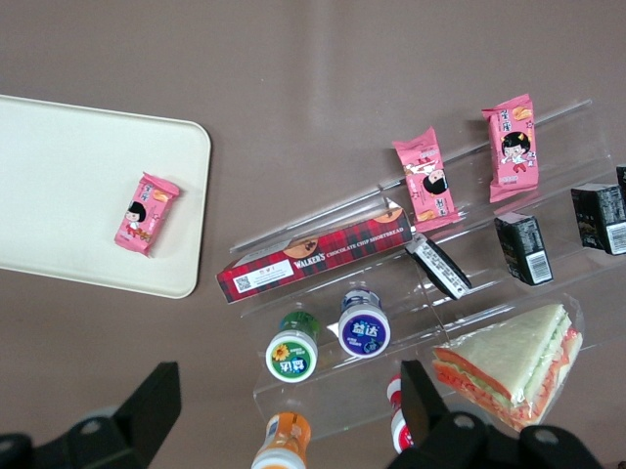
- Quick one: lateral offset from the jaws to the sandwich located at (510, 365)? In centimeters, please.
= 17.8 to the right
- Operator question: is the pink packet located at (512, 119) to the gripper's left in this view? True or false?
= false
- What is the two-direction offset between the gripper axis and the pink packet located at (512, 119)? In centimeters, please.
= 24.3 to the right, 15.3 up
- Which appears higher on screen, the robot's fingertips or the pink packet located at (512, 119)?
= the pink packet located at (512, 119)
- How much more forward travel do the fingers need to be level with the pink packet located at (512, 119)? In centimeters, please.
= 32.0
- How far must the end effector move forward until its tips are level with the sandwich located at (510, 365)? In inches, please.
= 6.5
